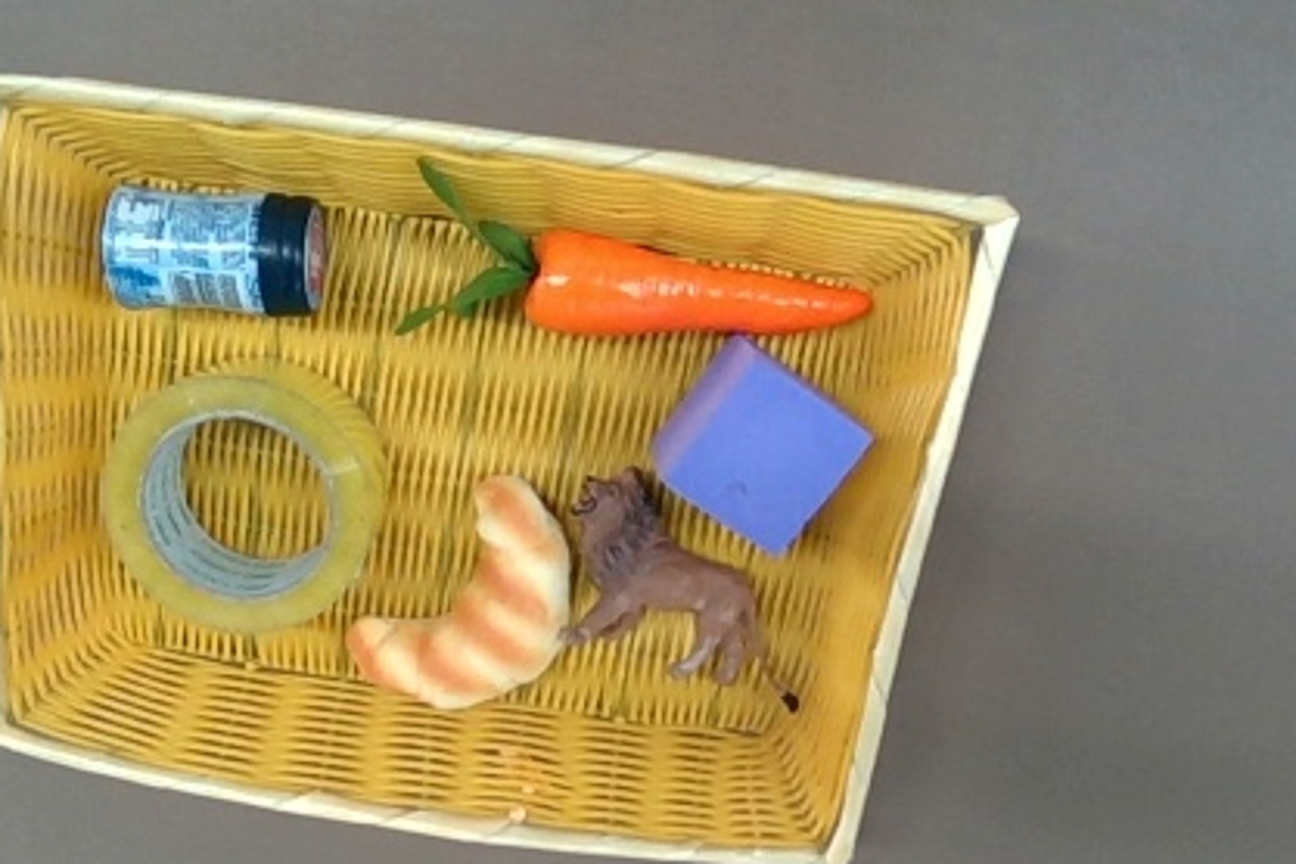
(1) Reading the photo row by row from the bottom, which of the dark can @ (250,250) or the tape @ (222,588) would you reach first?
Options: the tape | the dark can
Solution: the tape
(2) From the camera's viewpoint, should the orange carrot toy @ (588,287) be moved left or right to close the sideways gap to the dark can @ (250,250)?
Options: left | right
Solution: left
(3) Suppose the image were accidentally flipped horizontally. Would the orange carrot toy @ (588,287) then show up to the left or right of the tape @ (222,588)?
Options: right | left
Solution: left
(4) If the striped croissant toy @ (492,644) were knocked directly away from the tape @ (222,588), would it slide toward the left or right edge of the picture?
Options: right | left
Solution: right
